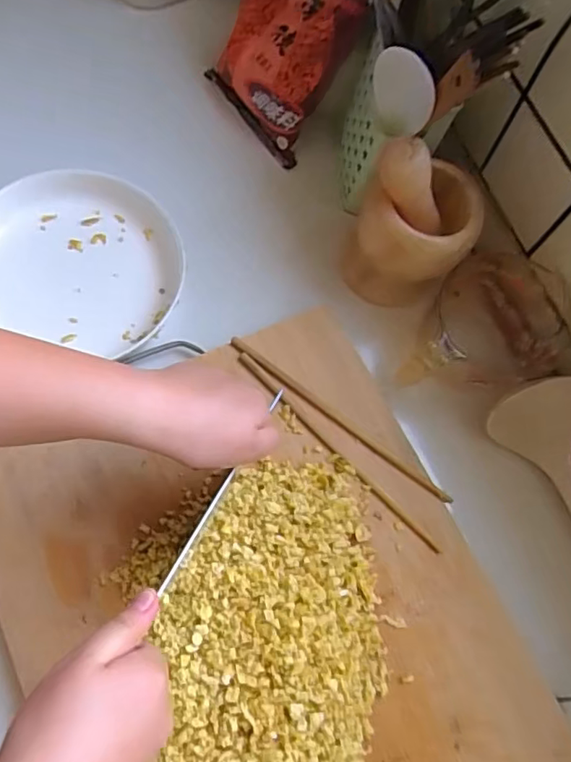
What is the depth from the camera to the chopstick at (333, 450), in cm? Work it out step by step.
Opposite edges: (239, 353), (438, 554)
Real size across the view ~ 24.2 cm
Size in pixels = sqrt((438 - 239)**2 + (554 - 353)**2) = 283 px
Focal length ~ 560 px
Depth = focal length * real size / size in pixels = 560 * 24.2 / 283 = 47.9 cm
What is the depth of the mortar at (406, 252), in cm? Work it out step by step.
Opposite edges: (432, 158), (431, 292)
Real size across the view ~ 12.3 cm
Size in pixels = sqrt((432 - 431)**2 + (292 - 158)**2) = 134 px
Depth = focal length * real size / size in pixels = 560 * 12.3 / 134 = 51.4 cm
